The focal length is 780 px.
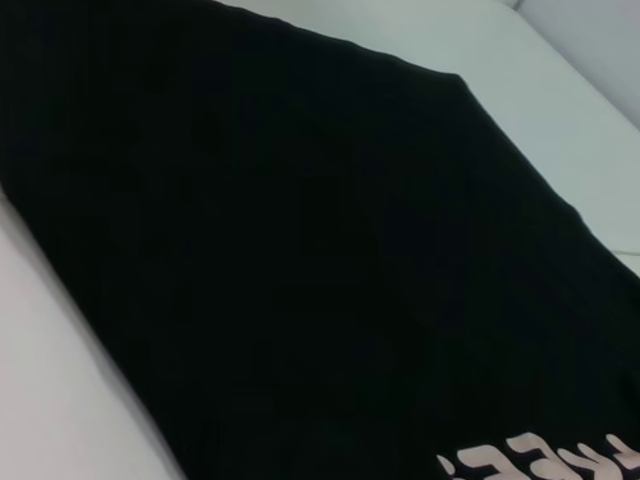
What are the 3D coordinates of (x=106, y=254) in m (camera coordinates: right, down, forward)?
(-0.104, 0.007, 0.386)

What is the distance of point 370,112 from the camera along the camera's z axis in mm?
673

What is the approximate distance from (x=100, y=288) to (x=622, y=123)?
919 millimetres

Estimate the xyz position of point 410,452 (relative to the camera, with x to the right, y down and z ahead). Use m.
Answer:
(0.044, 0.104, 0.381)

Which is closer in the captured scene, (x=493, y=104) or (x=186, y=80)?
(x=186, y=80)

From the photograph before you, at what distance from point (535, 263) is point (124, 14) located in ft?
1.194

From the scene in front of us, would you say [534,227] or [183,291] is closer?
[183,291]

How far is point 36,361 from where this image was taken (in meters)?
0.324

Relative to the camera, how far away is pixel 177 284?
39.1 centimetres

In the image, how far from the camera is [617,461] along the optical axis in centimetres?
46.2

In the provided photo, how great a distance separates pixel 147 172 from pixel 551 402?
0.279 metres

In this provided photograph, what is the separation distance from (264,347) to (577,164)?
58.5cm

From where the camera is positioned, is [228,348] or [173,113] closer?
[228,348]

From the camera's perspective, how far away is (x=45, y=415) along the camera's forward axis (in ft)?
1.009

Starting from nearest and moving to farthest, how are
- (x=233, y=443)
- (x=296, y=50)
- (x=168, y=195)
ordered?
(x=233, y=443) → (x=168, y=195) → (x=296, y=50)

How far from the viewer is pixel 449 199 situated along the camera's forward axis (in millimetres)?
624

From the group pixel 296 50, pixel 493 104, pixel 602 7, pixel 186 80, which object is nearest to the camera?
pixel 186 80

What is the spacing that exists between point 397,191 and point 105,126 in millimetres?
224

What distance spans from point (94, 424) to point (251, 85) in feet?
1.138

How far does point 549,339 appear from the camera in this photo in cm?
53.1

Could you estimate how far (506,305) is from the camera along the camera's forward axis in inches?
21.21

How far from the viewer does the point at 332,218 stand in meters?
0.517

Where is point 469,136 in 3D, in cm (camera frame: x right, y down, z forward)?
(14.3, -10.0, 74.4)
